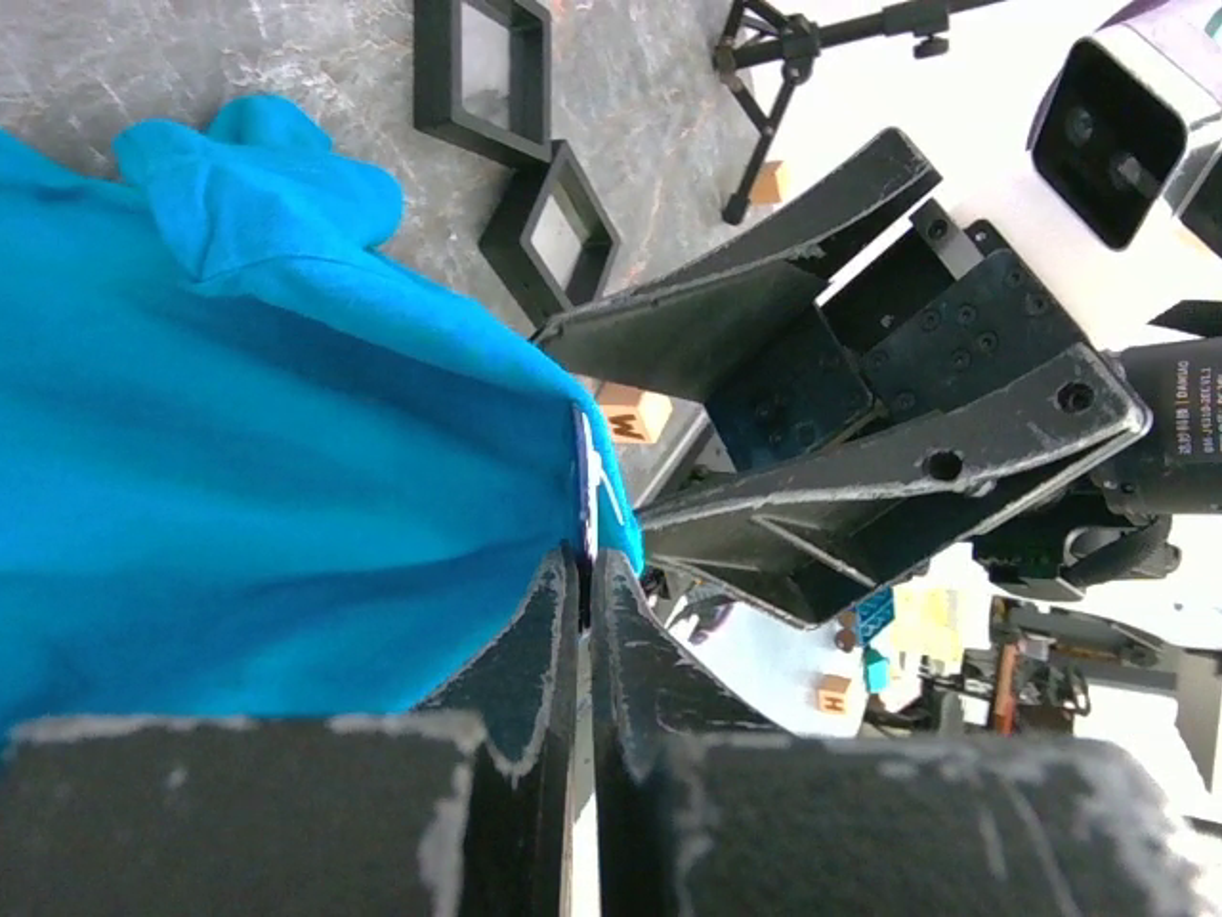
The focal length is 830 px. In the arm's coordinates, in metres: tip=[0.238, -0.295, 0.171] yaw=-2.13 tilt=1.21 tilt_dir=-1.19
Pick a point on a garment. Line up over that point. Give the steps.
Garment: at (176, 457)
Where the gripper would land: (277, 535)
Gap right in the picture ≈ -0.009 m
Gap up in the picture ≈ 0.019 m
Picture right, in the arm's axes = (cos(yaw), sin(yaw)) = (cos(-2.13), sin(-2.13)) = (-0.531, -0.848)
Picture up, in the arm's axes = (-sin(yaw), cos(yaw)) = (0.848, -0.531)
Move = gap right · picture right + gap up · picture up = -0.009 · (-0.531, -0.848) + 0.019 · (0.848, -0.531) = (0.021, -0.002) m
Target = tip + move = (0.238, -0.295) + (0.021, -0.002) = (0.259, -0.297) m
Length of the move = √(0.021² + (-0.002)²) = 0.021 m
Lined up to begin with (within 0.02 m)? 0.021 ≥ 0.02, so no
